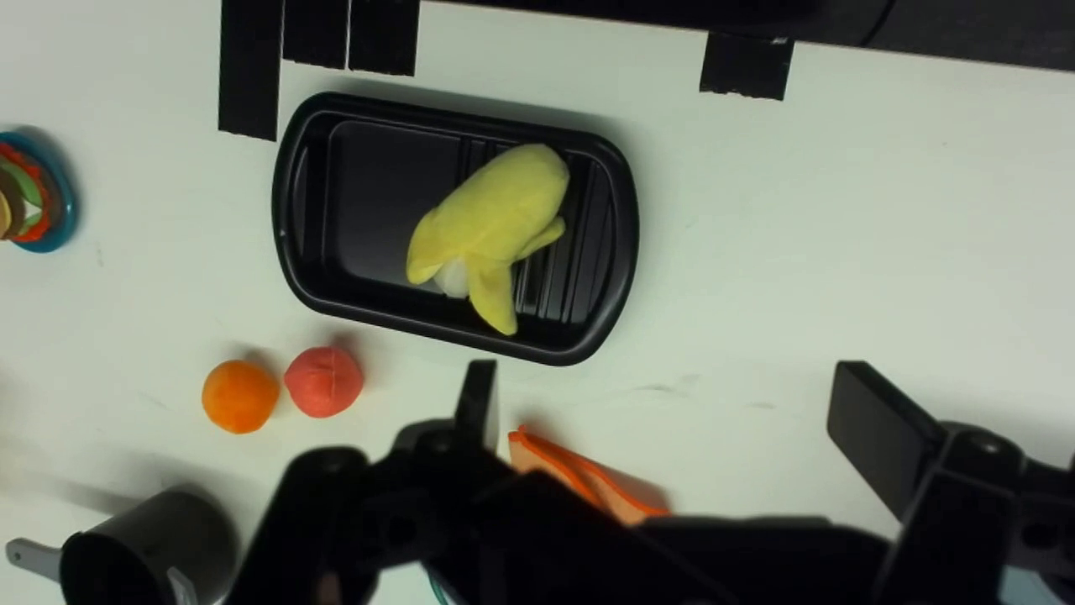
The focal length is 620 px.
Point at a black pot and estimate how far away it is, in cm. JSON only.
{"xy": [189, 539], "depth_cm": 50.6}
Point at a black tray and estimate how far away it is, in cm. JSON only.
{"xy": [386, 193], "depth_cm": 44.0}
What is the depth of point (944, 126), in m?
0.352
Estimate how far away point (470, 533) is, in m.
0.100
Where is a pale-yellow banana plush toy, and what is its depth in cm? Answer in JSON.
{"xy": [500, 211], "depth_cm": 35.9}
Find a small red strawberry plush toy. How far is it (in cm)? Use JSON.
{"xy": [323, 381], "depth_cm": 43.8}
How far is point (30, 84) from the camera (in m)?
0.490
